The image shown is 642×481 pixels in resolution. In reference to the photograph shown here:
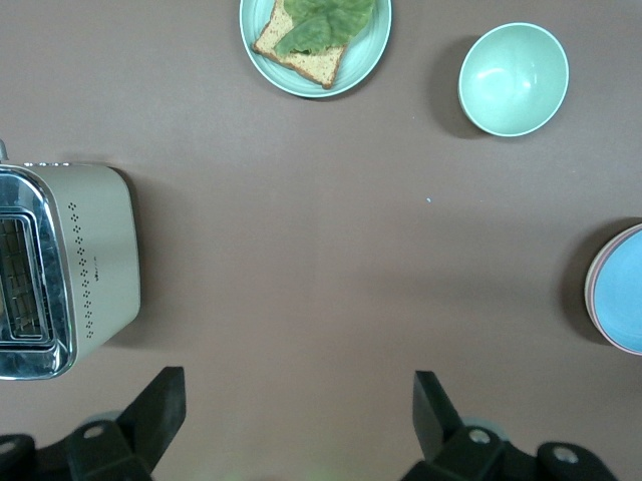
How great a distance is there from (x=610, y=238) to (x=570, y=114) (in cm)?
19.3

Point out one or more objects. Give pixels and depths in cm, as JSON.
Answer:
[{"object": "blue plate", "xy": [622, 291], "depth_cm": 55.8}]

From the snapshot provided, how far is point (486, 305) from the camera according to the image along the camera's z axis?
598 millimetres

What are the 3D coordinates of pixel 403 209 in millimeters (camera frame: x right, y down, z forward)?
(117, -52, 574)

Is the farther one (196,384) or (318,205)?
(196,384)

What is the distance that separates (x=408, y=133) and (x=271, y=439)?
0.544 meters

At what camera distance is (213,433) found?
2.172 feet

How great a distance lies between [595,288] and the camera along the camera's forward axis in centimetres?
55.4

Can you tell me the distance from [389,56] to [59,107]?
479 mm

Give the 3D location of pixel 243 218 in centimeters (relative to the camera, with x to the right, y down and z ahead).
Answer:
(-12.2, -3.9, 58.5)

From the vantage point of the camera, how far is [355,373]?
0.629 meters

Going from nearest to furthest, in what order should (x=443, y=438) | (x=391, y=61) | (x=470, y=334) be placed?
(x=443, y=438) < (x=391, y=61) < (x=470, y=334)

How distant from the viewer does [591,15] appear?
511 millimetres

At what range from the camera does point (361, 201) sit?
574 millimetres

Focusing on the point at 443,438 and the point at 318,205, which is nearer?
the point at 443,438

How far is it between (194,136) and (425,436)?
0.535m

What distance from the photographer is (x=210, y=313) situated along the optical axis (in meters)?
0.618

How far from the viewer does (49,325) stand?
0.449m
